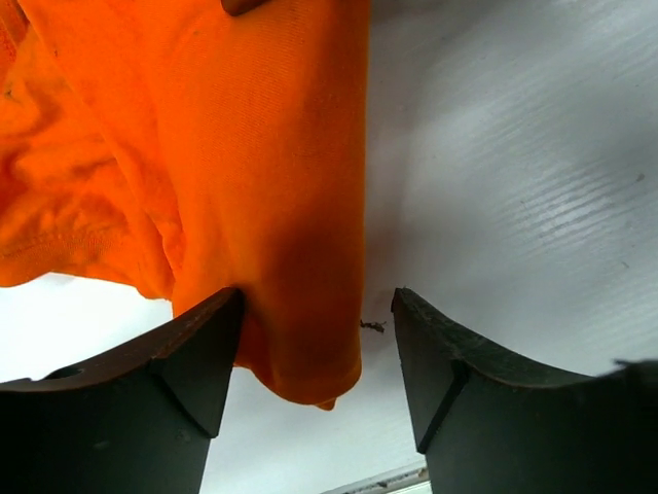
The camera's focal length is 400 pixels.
Need the farther of the surface at (334, 320) and the surface at (110, 235) from the camera.
The surface at (110, 235)
Need the farther of the surface at (601, 343) and the surface at (352, 167) from the camera.
The surface at (601, 343)
Need the farther of the surface at (426, 33) and the surface at (96, 381) from the camera.
The surface at (426, 33)
How far is the surface at (259, 436) from me, looking through this camera, in cm?
21.0 centimetres
I want to know how far the surface at (426, 33) is from the surface at (259, 436). Give it in cm.
20.2 centimetres
How far would I have to move to get from the surface at (352, 167) to the surface at (96, 381) in a straight line, in cm?
8.7 centimetres
